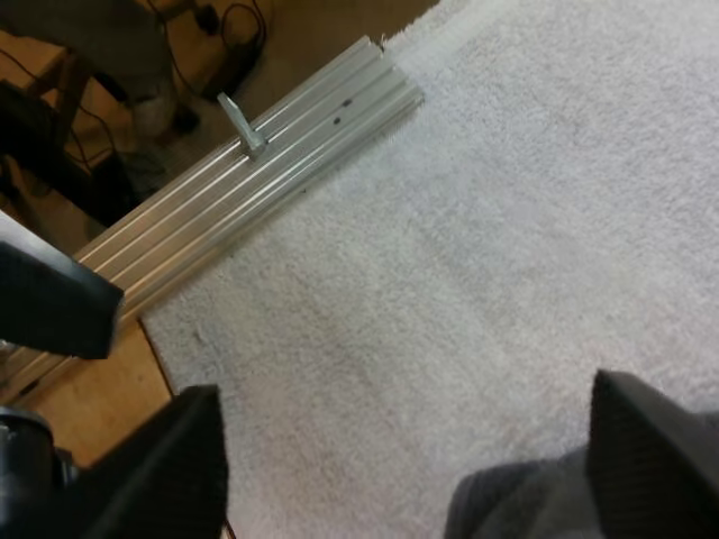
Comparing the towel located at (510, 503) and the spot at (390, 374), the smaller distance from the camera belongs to the towel located at (510, 503).
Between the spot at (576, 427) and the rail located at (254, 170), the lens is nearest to the spot at (576, 427).
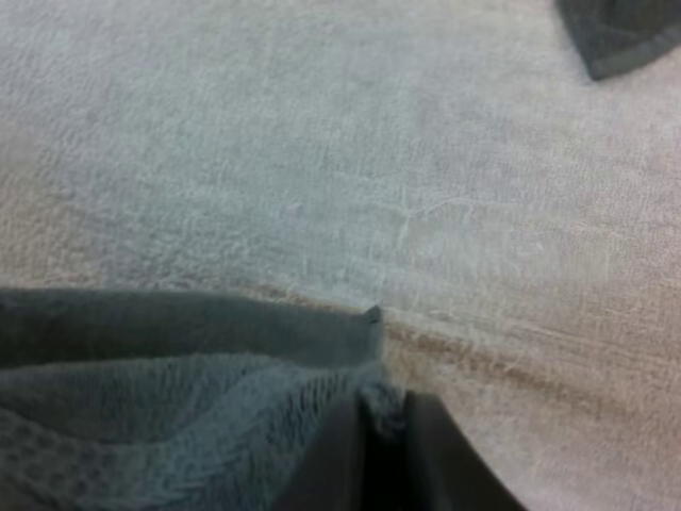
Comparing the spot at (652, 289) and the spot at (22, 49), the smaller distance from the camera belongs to the spot at (652, 289).
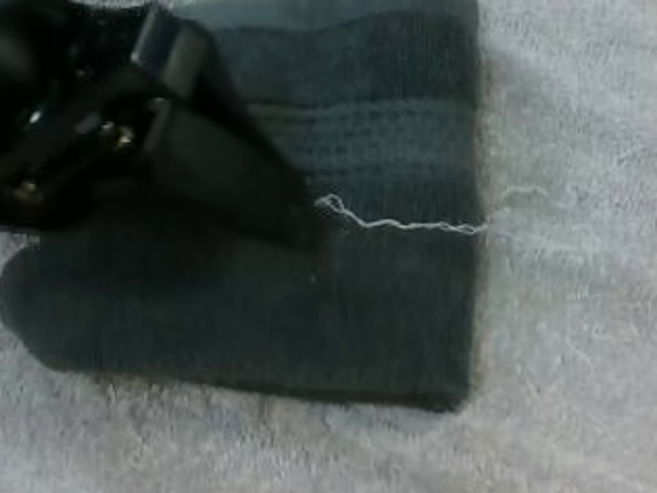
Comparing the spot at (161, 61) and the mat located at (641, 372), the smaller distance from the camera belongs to the spot at (161, 61).
